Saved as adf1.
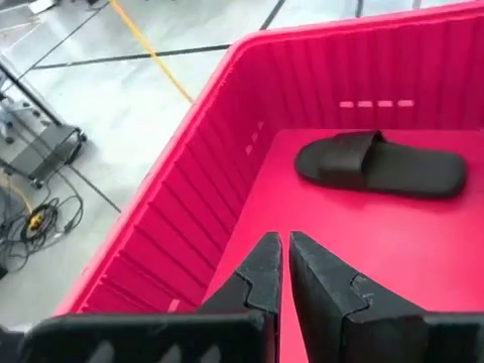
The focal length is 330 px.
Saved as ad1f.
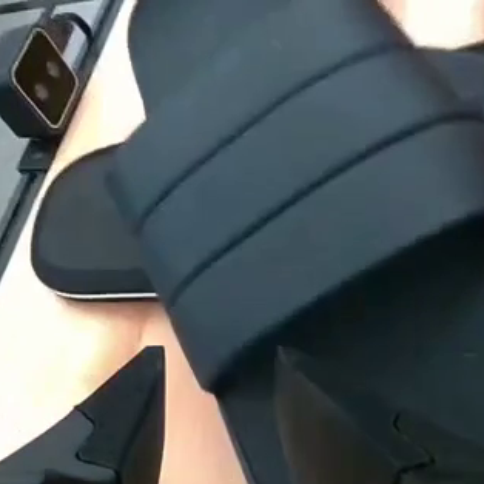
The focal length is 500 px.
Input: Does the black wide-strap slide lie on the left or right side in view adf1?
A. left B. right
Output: B
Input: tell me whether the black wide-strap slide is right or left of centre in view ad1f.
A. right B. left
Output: A
